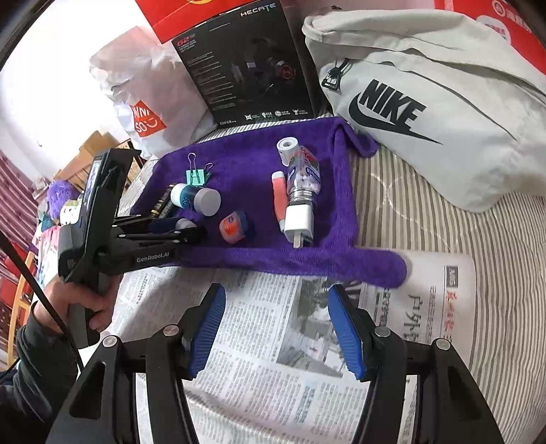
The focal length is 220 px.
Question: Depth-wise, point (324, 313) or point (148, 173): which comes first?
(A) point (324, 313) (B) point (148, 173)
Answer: A

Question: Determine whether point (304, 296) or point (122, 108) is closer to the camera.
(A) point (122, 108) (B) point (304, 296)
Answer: B

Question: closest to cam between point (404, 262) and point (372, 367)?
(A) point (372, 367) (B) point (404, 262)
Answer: A

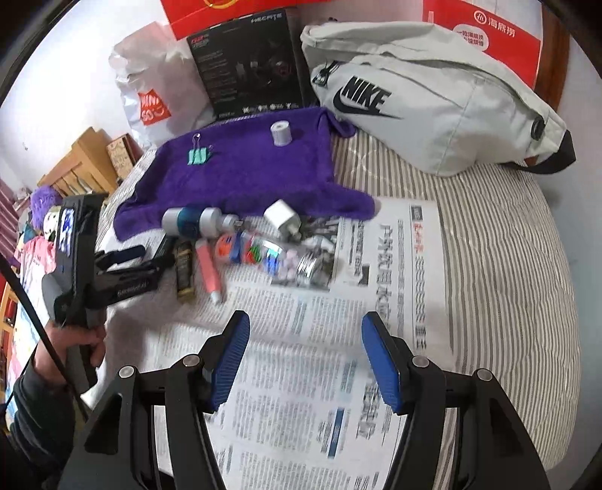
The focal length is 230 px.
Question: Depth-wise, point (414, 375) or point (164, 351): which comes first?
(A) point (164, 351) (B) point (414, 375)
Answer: B

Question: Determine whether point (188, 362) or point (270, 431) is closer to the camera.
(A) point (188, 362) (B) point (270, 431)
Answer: A

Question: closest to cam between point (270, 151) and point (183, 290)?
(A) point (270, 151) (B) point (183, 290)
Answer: B

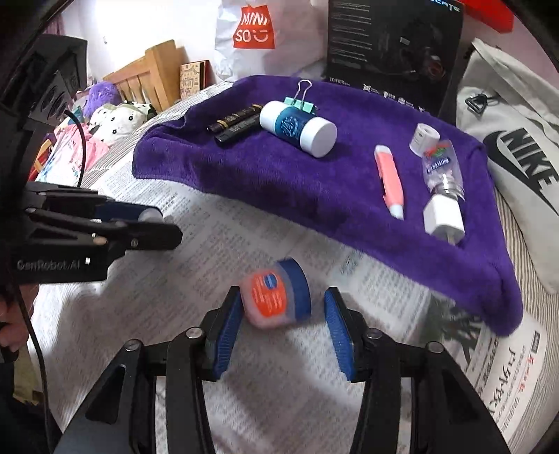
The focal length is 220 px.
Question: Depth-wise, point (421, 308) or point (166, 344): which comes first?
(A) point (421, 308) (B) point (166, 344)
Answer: B

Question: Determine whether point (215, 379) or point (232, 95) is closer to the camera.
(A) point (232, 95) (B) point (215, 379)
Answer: B

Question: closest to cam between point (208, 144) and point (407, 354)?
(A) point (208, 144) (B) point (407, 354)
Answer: B

